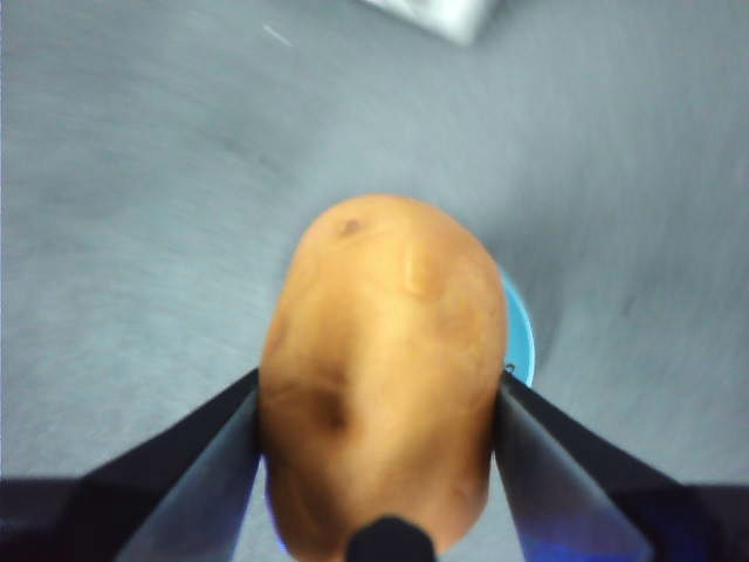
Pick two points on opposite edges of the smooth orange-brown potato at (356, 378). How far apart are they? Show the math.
Real size ~ 5.2 cm
Endpoints: (259, 378), (500, 378)
Size in the image = 500 - 259 = 241 px
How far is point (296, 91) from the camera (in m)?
0.345
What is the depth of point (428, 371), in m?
0.098
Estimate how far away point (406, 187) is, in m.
0.329
